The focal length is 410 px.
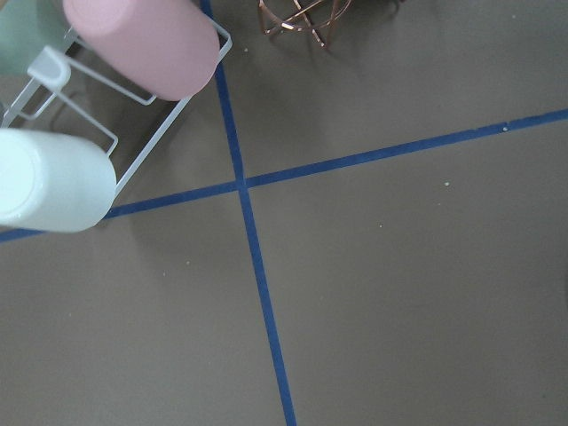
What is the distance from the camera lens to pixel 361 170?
1.320ft

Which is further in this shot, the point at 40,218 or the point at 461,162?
the point at 461,162

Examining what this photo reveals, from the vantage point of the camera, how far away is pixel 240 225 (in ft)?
1.32

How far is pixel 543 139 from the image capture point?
1.317 ft

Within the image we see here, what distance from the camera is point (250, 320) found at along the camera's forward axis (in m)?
0.40

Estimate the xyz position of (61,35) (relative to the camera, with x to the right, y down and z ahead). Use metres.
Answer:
(-0.178, -0.144, 0.329)

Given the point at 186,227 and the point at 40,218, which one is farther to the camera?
the point at 186,227

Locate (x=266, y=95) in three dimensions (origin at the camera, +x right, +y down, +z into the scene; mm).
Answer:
(-17, -117, 402)

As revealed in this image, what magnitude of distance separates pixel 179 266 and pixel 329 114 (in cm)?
20.9

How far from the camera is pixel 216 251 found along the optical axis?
0.40 meters

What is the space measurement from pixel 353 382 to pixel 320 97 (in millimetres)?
281

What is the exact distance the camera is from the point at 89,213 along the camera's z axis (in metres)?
0.30

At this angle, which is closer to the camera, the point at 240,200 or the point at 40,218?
the point at 40,218

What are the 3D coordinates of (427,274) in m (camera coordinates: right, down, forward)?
(0.139, 0.058, 0.402)

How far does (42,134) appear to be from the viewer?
0.26m

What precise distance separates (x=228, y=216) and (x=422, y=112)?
8.46 inches

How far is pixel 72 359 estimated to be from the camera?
1.324 ft

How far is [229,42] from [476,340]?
37.6 centimetres

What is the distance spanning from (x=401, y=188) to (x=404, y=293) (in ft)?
0.34

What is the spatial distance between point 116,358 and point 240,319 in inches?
5.01

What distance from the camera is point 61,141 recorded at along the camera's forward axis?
275 millimetres
